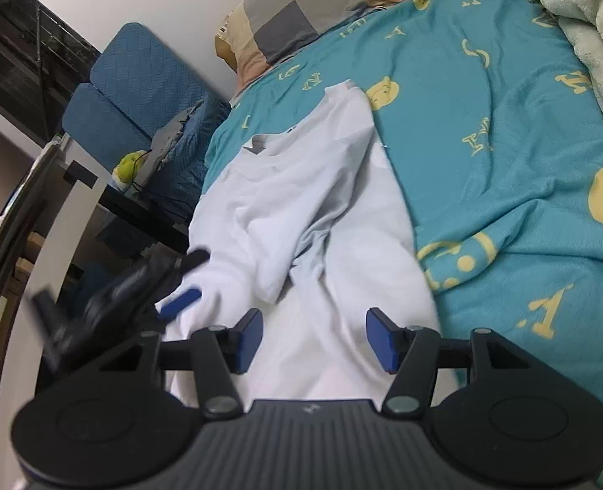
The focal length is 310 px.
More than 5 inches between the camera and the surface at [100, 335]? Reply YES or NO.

YES

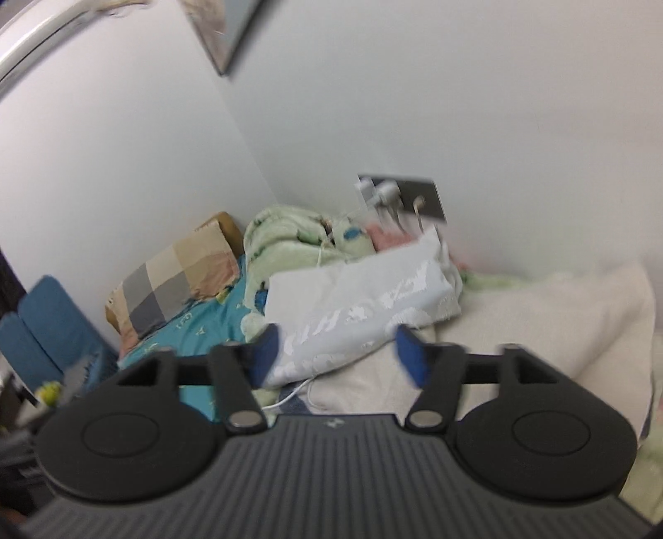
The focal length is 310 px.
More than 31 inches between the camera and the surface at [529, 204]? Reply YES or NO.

NO

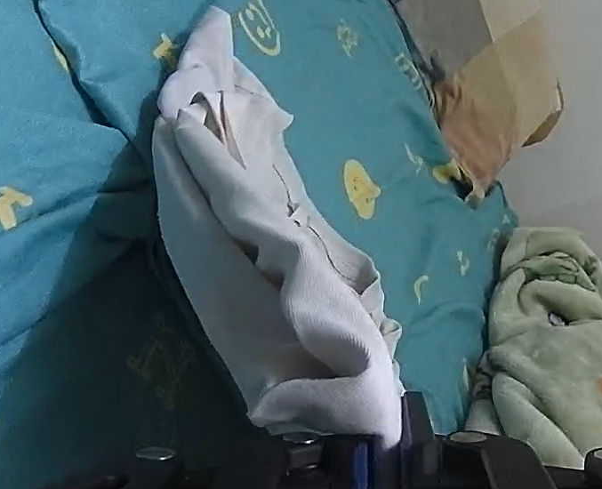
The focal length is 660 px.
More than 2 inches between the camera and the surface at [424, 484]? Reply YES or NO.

YES

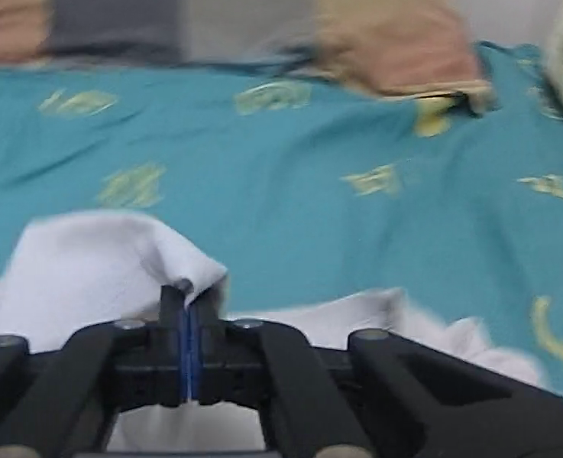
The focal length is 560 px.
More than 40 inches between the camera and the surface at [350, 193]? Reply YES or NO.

NO

